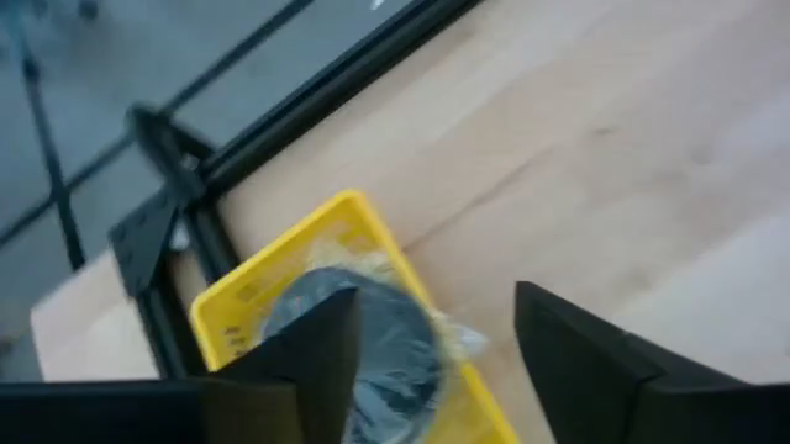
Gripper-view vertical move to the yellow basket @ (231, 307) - down
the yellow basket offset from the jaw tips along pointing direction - 0.094 m
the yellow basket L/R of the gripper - left
